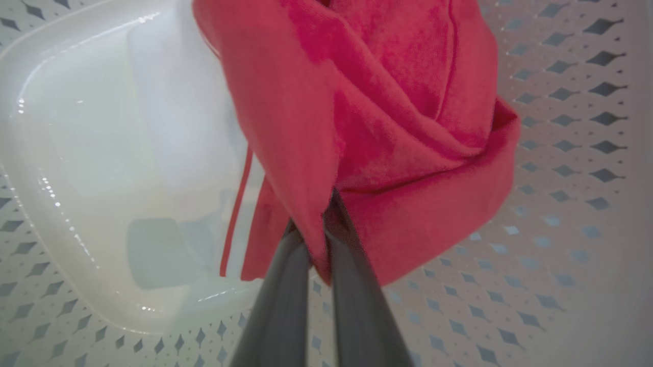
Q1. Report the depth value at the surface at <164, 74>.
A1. 141 mm or so.

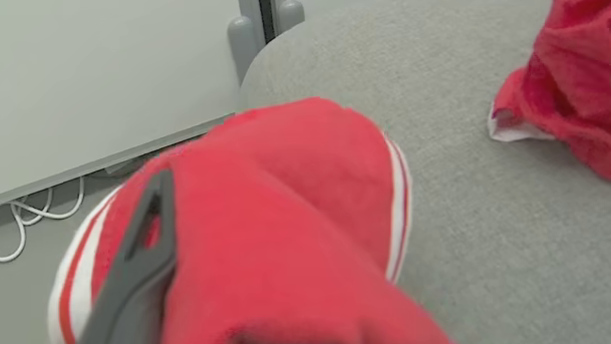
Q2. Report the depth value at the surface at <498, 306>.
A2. 227 mm or so.

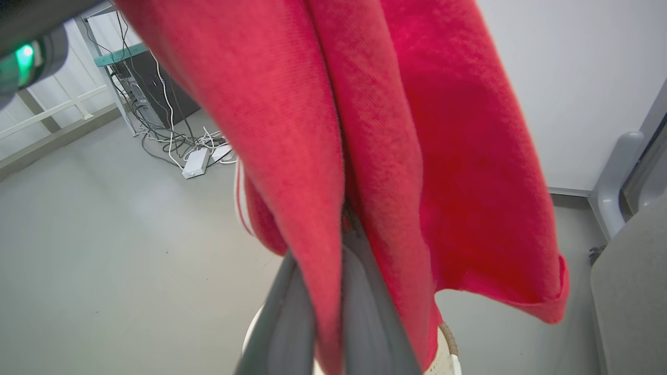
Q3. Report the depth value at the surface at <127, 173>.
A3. 1312 mm or so.

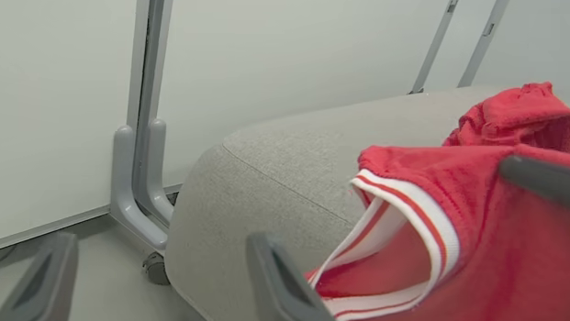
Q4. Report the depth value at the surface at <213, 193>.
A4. 545 mm or so.

